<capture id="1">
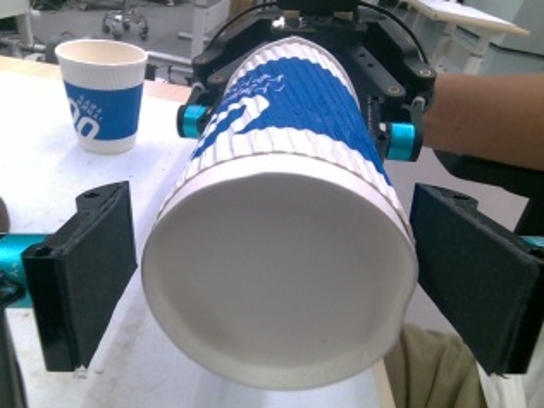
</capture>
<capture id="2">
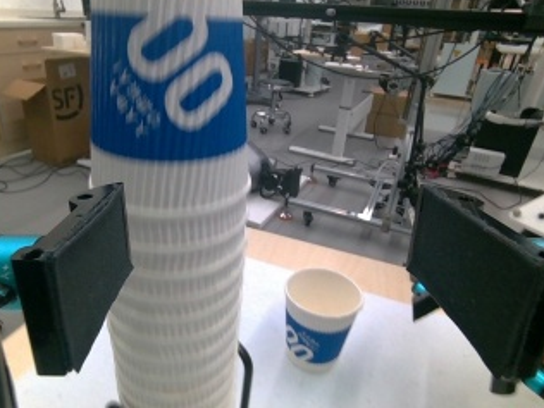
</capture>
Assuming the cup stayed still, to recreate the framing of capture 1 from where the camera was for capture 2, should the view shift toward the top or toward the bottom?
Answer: Toward the bottom
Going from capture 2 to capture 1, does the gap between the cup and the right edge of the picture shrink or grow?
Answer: Grow
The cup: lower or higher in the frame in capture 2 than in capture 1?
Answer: Lower
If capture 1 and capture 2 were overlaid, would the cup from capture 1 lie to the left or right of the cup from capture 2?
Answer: Left
